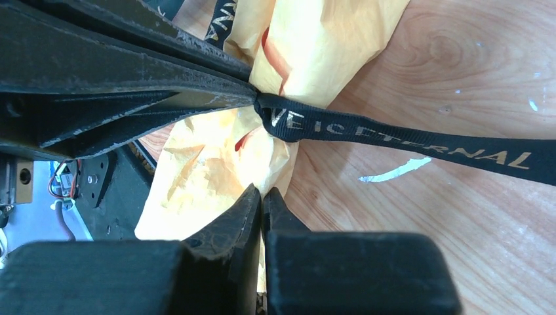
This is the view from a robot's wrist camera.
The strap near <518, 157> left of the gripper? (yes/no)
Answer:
No.
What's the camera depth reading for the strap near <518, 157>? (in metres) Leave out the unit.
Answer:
0.102
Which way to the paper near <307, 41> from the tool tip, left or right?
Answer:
right
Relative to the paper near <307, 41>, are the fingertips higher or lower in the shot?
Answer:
Lower.
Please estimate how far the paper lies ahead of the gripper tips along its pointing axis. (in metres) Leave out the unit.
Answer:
0.011
